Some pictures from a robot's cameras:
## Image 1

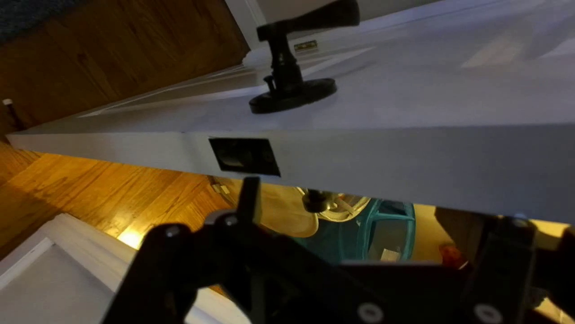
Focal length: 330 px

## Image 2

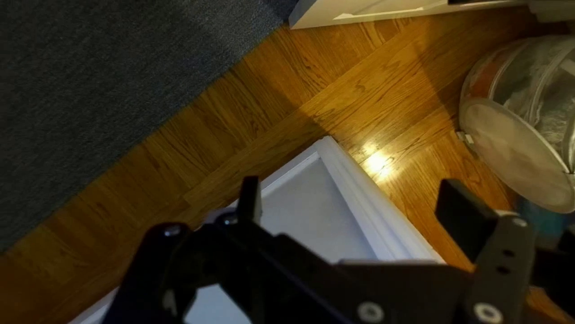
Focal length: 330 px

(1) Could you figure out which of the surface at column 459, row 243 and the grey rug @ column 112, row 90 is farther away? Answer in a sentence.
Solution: The grey rug @ column 112, row 90, it's more distant.
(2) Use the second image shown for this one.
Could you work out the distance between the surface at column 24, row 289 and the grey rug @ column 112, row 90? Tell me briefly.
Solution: Close to 90.2 centimetres.
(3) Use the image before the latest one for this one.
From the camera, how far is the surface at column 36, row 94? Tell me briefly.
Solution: Maybe 86.8 centimetres.
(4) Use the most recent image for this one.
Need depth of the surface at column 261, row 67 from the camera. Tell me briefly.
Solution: Maybe 112.8 centimetres.
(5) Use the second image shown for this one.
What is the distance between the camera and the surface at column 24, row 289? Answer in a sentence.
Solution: The depth is 131.7 centimetres.
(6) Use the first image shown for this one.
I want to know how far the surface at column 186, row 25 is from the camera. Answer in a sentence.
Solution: It's about 118.0 centimetres away.
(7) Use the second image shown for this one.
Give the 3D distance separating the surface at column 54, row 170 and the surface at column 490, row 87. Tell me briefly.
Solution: 149.7 centimetres or so.
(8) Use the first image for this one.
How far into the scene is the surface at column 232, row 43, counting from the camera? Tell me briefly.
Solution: Around 133.6 centimetres.
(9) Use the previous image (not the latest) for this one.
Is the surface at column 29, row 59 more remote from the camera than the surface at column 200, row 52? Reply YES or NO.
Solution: NO
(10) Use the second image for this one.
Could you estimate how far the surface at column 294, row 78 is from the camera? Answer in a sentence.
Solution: I'd estimate 115.1 centimetres.
